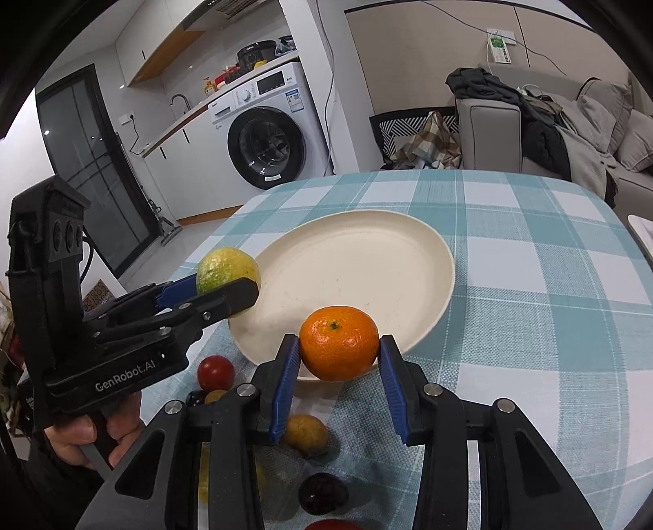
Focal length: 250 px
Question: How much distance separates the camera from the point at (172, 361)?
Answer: 8.8 centimeters

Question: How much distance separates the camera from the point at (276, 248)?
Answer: 26.8 centimeters

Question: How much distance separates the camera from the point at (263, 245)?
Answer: 32.8 centimeters

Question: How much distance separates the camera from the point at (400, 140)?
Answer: 131.1 centimeters

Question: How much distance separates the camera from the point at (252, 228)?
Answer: 38.3 centimeters

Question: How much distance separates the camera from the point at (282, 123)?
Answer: 94.8 centimeters

